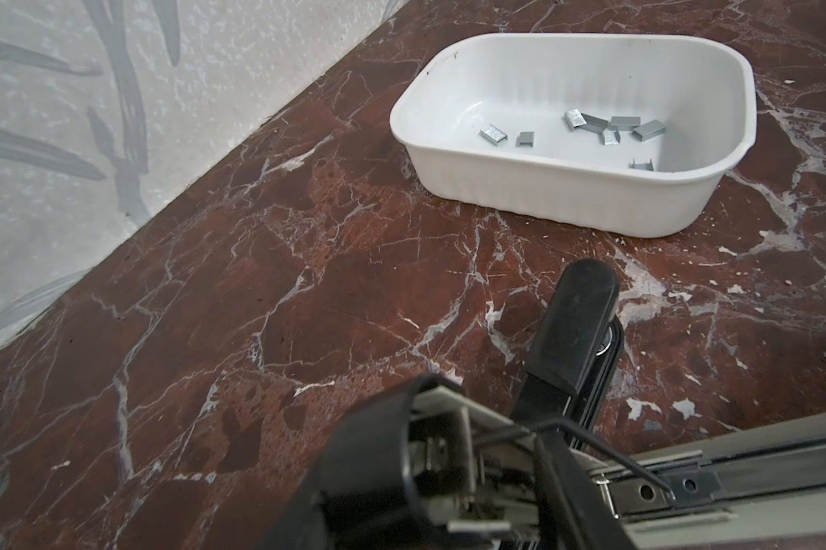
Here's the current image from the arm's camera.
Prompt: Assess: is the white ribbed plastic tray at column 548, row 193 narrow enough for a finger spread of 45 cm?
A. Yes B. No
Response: A.

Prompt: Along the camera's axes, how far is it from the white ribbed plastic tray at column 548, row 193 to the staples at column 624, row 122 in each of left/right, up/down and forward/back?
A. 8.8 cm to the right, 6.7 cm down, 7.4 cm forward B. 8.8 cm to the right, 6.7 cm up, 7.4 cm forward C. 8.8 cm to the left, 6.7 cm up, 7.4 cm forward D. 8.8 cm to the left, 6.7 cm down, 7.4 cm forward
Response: B.

